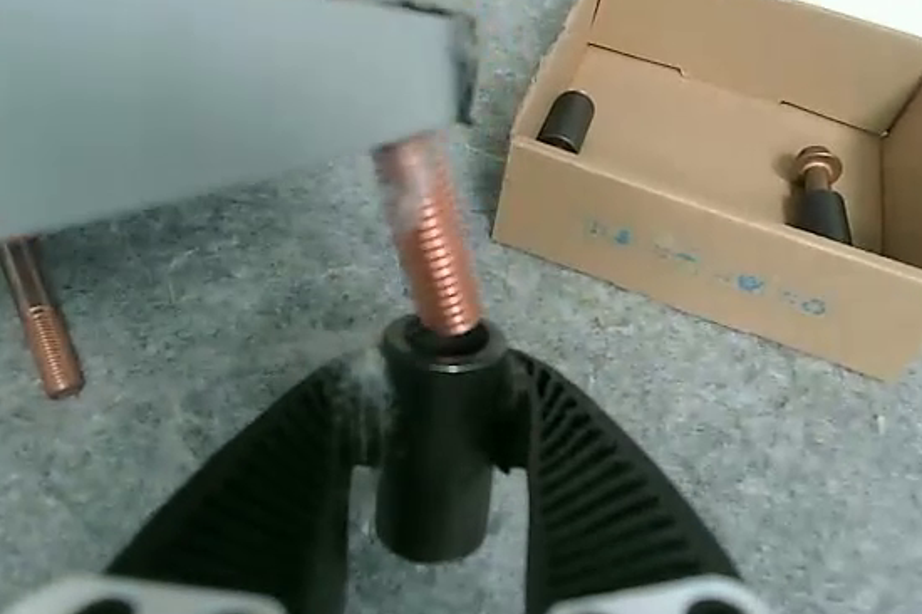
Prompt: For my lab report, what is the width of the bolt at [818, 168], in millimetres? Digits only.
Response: 20

